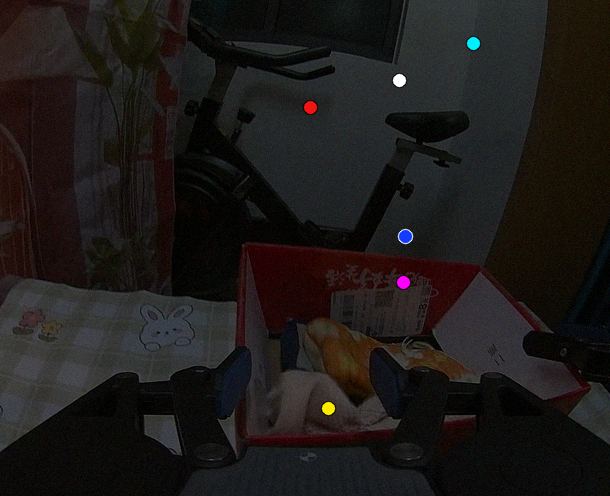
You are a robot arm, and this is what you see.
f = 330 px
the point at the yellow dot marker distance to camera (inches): 7.4
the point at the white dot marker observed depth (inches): 43.0
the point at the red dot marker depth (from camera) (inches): 45.8
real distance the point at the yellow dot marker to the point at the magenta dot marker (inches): 9.2
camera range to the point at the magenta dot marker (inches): 15.2
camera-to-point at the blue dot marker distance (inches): 52.2
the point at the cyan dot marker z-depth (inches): 37.8
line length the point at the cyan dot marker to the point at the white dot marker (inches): 13.8
